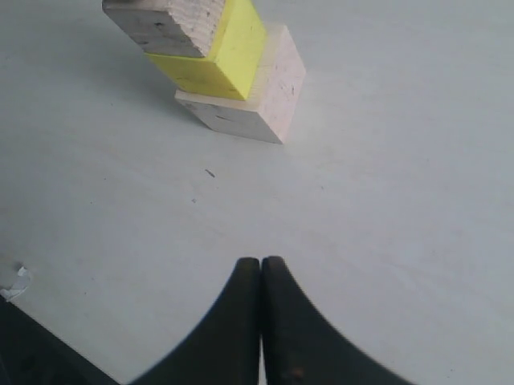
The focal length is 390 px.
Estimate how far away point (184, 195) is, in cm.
40.5
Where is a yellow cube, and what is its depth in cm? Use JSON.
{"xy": [223, 74], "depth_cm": 27.6}
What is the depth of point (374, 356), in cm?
30.9
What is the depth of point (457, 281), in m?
0.302
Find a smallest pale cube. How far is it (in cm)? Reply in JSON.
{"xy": [261, 118], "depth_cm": 32.2}
